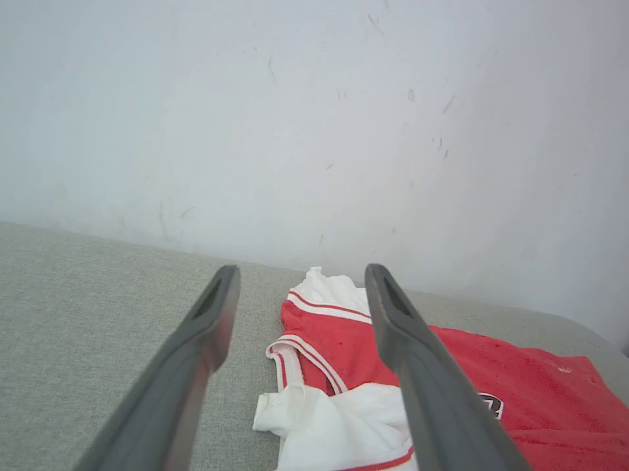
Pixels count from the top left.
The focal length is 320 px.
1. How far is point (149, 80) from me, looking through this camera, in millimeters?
Point (149, 80) lies at roughly 405 mm from the camera.
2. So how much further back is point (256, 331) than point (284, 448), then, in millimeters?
Subtracting the depth of point (284, 448) from that of point (256, 331) gives 100 mm.
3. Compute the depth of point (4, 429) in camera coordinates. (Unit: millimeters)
In camera coordinates, point (4, 429) has a depth of 173 mm.
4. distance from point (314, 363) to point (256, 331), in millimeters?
The distance of point (314, 363) from point (256, 331) is about 65 mm.
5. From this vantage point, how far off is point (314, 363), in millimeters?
The z-distance from the camera to point (314, 363) is 262 mm.
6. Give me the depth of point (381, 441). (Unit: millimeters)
Looking through the camera, point (381, 441) is about 209 mm away.
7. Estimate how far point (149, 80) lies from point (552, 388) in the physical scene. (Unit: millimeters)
A string stretched from point (552, 388) to point (149, 80) would measure 590 mm.
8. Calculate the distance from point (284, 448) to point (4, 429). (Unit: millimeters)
The distance from point (284, 448) to point (4, 429) is 161 mm.
